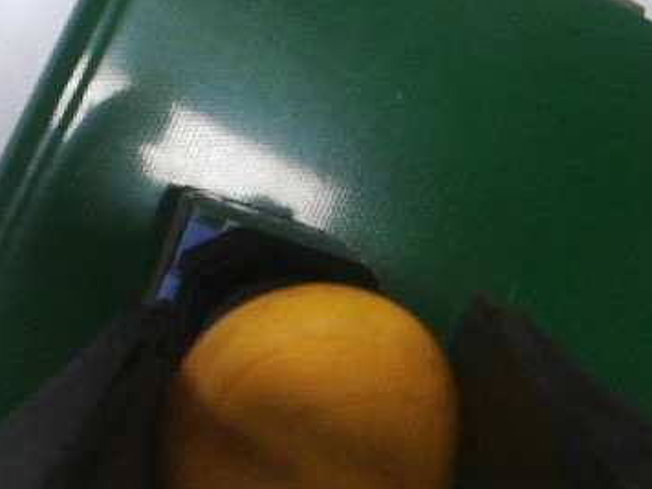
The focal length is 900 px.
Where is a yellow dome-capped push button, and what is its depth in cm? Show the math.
Position in the image: (310, 444)
Opposite edges: (165, 436), (456, 436)
Size in pixels = 456 − 165 = 291 px
True size ≈ 3.8 cm
Depth = focal length × true size / size in pixels = 900 × 3.8 / 291 = 11.8 cm
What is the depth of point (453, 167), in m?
0.195
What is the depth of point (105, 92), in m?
0.179
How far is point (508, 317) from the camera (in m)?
0.116
